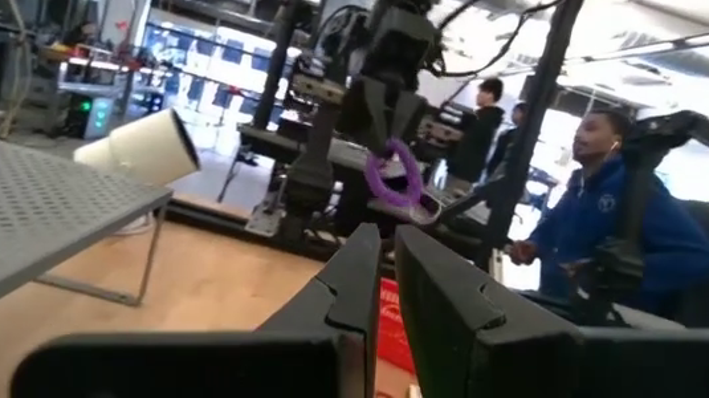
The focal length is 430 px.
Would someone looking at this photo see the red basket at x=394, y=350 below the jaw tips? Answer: Yes.
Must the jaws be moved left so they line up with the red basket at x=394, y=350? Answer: No
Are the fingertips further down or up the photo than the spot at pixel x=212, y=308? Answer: The fingertips are further up in the photo.
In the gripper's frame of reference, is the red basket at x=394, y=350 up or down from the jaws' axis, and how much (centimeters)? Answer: Go 32.4 centimeters down.
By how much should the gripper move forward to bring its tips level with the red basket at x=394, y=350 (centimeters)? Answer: The red basket at x=394, y=350 is 30.2 centimeters ahead.
